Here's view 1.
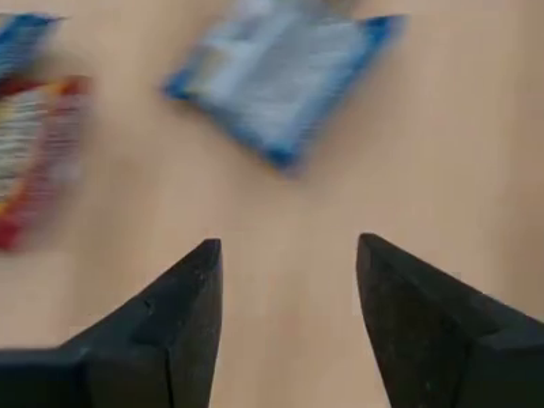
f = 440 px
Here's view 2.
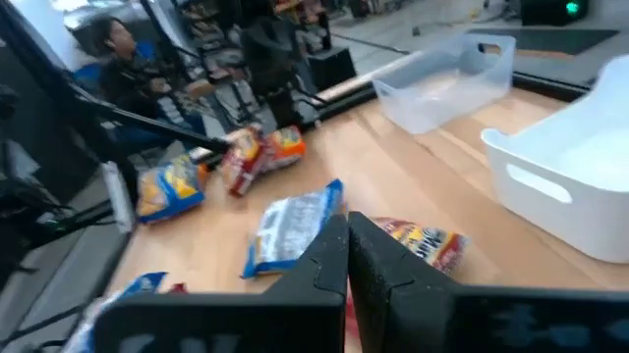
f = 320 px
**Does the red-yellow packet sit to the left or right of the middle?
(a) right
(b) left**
a

